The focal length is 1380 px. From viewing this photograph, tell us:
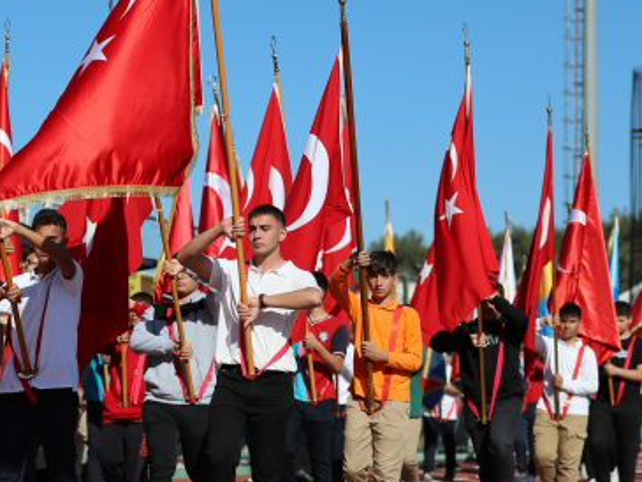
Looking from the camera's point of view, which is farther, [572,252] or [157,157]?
[572,252]

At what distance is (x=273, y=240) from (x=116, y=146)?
1173 millimetres

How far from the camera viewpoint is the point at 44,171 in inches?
312

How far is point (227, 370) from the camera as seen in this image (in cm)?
851

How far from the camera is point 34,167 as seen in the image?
7.91 m

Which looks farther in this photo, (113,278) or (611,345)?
(611,345)

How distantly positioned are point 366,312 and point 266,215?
125 centimetres

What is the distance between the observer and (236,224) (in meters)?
7.84

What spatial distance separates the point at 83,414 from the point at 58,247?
7297 millimetres

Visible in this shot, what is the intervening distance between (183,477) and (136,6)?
11.9 m

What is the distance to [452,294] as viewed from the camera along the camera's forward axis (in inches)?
476

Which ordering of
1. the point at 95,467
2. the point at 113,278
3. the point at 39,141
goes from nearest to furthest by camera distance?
the point at 39,141, the point at 113,278, the point at 95,467

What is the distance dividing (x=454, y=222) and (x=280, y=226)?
13.1ft

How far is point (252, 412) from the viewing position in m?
8.51

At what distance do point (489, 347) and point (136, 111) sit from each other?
17.6ft

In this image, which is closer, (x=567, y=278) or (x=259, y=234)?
(x=259, y=234)

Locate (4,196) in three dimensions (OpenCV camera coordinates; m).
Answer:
(-1.83, -0.26, 7.89)

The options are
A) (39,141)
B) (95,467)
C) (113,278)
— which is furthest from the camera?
(95,467)

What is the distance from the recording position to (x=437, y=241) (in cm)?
1240

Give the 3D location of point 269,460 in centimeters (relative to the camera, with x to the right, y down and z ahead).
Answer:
(-32, 136, 857)

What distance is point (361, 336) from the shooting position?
32.5 feet

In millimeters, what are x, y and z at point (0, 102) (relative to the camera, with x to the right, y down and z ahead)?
(-2755, -1189, 11757)

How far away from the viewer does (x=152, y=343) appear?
1038 cm
